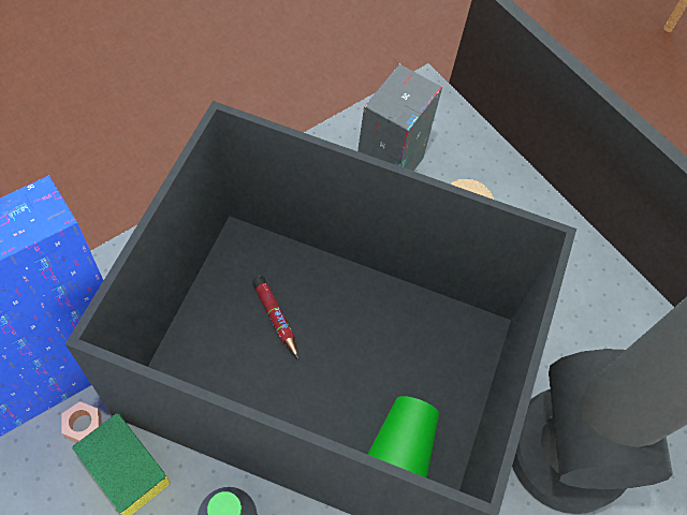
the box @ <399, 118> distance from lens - 91.9 cm.
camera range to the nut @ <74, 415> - 86.4 cm.
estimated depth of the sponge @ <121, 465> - 81.5 cm.
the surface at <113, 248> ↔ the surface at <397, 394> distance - 39.9 cm.
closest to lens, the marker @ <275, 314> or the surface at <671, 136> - The marker @ <275, 314>.
